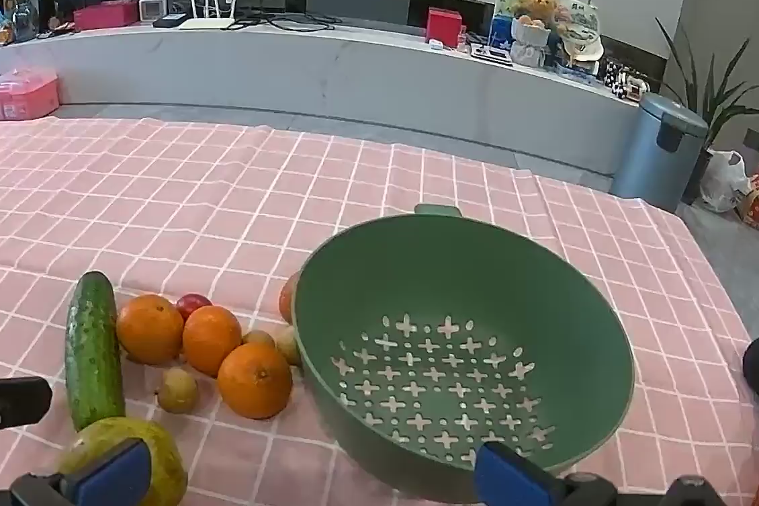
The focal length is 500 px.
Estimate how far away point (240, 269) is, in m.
0.41
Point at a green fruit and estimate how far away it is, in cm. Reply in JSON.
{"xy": [93, 352], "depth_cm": 28.6}
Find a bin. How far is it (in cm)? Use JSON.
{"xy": [656, 167], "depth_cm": 123.5}
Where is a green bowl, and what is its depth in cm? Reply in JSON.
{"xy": [443, 334], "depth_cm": 36.2}
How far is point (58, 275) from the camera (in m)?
0.39
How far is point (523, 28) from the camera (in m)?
1.45
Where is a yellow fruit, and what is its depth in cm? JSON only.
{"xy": [179, 394], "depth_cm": 29.0}
